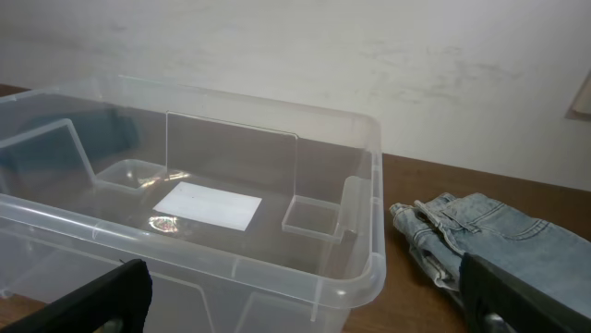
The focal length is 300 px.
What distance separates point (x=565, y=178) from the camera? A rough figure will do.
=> 55 centimetres
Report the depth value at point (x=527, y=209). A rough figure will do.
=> 47 centimetres
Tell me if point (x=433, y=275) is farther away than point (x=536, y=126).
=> no
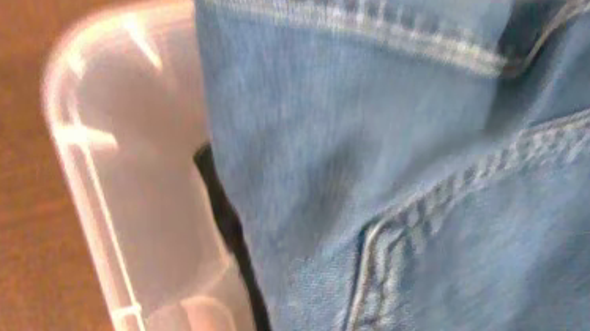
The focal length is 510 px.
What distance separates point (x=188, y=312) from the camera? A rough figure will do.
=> 20 centimetres
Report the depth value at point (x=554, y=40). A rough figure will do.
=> 19 centimetres
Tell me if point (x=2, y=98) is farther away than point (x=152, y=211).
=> yes
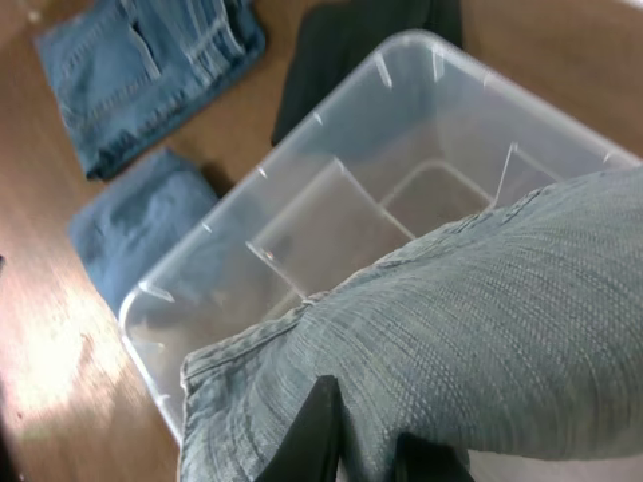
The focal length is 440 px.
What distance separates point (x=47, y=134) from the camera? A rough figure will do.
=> 61 centimetres
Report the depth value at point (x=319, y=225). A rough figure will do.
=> 33 centimetres
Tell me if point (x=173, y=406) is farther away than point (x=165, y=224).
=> no
